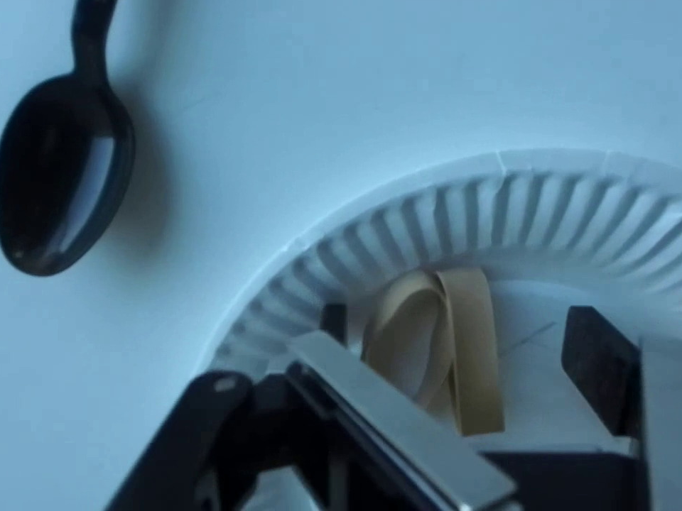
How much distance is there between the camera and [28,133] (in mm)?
148

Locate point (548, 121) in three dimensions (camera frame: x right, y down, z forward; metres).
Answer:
(0.061, -0.040, 0.152)

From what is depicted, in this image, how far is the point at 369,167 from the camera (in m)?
0.158

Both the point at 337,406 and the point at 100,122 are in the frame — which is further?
the point at 100,122

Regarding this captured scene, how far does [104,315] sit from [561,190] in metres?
0.147

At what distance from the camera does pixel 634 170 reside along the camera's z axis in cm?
14.7

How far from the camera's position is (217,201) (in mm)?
162

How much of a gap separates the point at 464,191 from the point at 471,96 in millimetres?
30

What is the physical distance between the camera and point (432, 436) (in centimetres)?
8.6

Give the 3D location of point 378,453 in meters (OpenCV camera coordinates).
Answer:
(0.006, 0.033, 0.086)

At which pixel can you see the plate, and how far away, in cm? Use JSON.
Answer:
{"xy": [545, 206], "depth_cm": 14.2}

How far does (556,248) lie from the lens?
15.1cm

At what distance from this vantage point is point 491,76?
148 millimetres

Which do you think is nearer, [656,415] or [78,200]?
[656,415]

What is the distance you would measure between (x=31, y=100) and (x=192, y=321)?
0.079 metres

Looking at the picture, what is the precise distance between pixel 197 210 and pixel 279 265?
0.031m

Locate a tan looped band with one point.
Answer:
(474,355)

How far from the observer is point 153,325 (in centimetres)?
17.6

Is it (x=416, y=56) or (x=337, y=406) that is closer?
(x=337, y=406)
